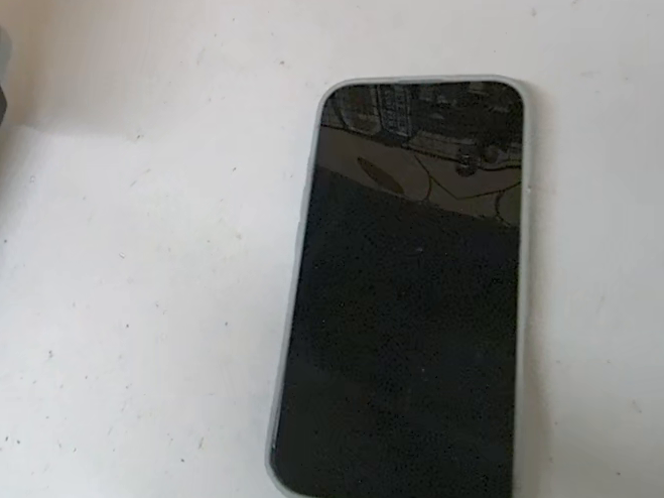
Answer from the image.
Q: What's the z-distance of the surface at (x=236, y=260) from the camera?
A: approximately 26.3 centimeters
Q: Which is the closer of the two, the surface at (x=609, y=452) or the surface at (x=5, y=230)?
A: the surface at (x=609, y=452)
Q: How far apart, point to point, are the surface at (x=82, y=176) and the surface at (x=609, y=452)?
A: approximately 21.3 centimeters
